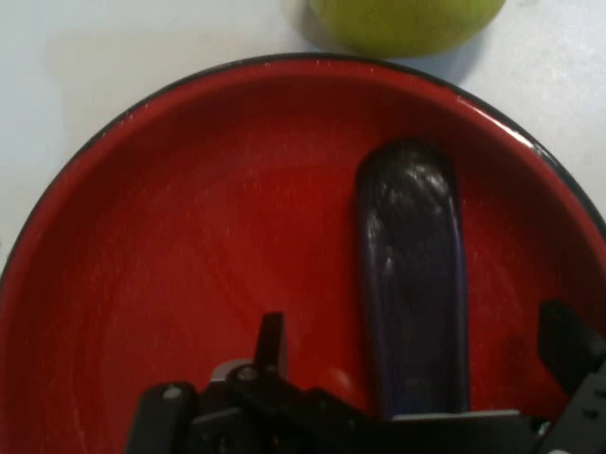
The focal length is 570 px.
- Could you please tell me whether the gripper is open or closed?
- It is open.
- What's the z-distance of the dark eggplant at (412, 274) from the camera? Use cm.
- 20.1 centimetres.
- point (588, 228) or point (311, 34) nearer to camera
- Point (588, 228).
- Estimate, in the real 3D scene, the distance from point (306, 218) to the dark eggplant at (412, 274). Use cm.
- 5.8 centimetres.
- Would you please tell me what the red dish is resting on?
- The red dish is resting on a pale, whitish surface.
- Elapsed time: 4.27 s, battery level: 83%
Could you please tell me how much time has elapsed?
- The elapsed time is 4.27 s.
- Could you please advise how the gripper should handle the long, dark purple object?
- Grip gently across its narrow sides.
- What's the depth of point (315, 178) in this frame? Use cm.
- 24.2 centimetres.
